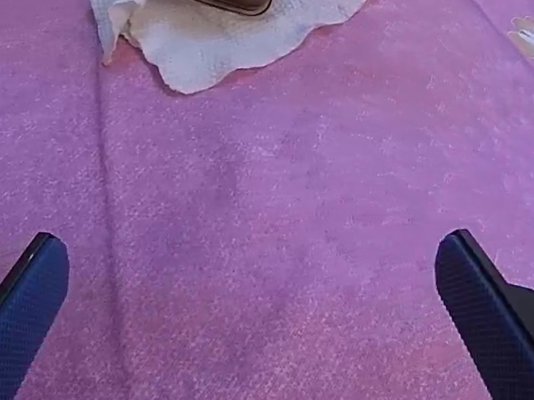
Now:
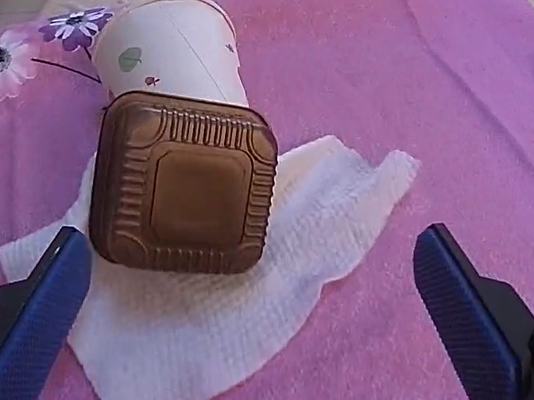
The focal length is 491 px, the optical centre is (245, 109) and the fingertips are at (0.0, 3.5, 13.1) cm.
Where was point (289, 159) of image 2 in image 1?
out of view
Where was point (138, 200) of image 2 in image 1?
out of view
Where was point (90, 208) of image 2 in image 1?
out of view
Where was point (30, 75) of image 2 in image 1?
out of view
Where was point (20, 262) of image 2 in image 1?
[106, 0]
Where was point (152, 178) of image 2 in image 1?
out of view
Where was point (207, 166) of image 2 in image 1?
out of view
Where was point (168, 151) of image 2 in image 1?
out of view
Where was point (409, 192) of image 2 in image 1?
out of view
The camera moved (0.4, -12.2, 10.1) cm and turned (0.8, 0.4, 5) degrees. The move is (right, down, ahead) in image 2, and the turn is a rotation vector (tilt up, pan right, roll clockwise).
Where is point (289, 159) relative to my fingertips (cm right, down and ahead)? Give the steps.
Same point in image 1: out of view, so can't triangulate
Depth by eye ≈ 23.0 cm
Right of the camera = (x - centre x) · depth / focal length = (289 - 245) · 23.0 / 491 = 2.1 cm
Down from the camera = (y - centre y) · depth / focal length = (159 - 109) · 23.0 / 491 = 2.3 cm
From the fingertips = (right, down, depth) - fingertips = (2.1, 2.3, 23.0) - (0.0, 3.5, 13.1) = (2.1, -1.2, 9.9) cm
Between the fingers? no
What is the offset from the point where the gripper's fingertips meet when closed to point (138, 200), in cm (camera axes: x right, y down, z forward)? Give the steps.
Same point in image 1: out of view, so can't triangulate
Depth by eye ≈ 16.3 cm
Right of the camera ≈ -3.7 cm
Down from the camera ≈ 3.1 cm
From the fingertips = (right, down, depth) - fingertips = (-3.7, 3.1, 16.3) - (0.0, 3.5, 13.1) = (-3.7, -0.4, 3.2) cm
Between the fingers? no
